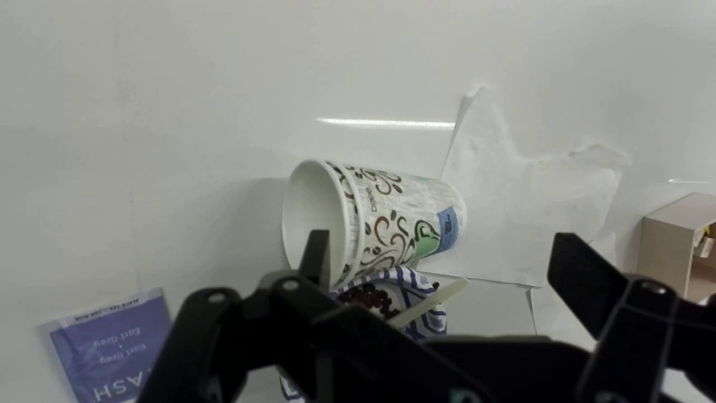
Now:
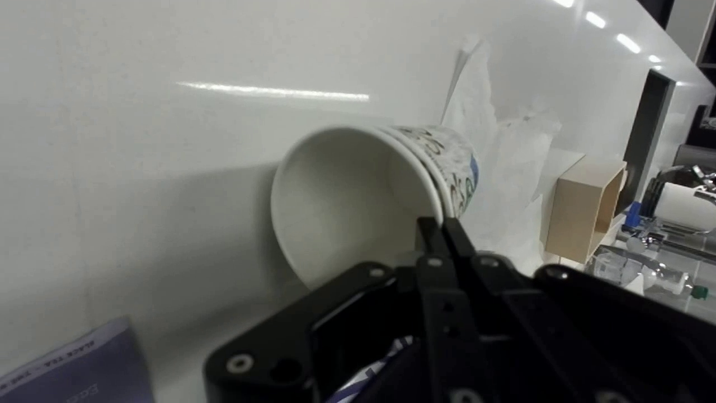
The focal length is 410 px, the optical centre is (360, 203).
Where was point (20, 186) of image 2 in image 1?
[99, 201]
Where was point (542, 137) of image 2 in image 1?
[604, 173]
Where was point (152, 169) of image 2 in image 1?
[177, 193]
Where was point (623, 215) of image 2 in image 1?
out of view
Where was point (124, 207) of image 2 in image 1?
[158, 217]
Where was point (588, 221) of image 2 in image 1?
[681, 265]
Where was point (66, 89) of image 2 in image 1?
[124, 147]
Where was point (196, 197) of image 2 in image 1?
[208, 213]
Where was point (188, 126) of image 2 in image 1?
[201, 167]
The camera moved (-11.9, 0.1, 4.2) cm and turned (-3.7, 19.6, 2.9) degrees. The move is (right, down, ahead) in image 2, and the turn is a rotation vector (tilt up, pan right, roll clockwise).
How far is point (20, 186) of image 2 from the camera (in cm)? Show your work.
Match in image 1: (99, 201)
Lens distortion: small
Corrected for the turn = (99, 201) rotated by (3.7, -19.6, -2.9) degrees = (-167, 191)
Parallax in x = -167 - 20 = -187 px
Pixels from centre = -167 - 360 = -527 px
Depth = (focal length × move right - pixels from centre × move ahead) / parallax = (410 × (-11.9) - (-527) × 4.2) / (-187) = (-4879 - (-2213.4)) / (-187) = -2665.6 / (-187) = 14.3 cm
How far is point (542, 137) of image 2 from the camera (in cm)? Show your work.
Match in image 1: (604, 173)
Lens distortion: small
Corrected for the turn = (604, 173) rotated by (3.7, -19.6, -2.9) degrees = (440, 144)
Parallax in x = 440 - 542 = -102 px
Pixels from centre = 440 - 360 = 80 px
Depth = (focal length × move right - pixels from centre × move ahead) / parallax = (410 × (-11.9) - 80 × 4.2) / (-102) = (-4879 - 336) / (-102) = -5215 / (-102) = 51.1 cm
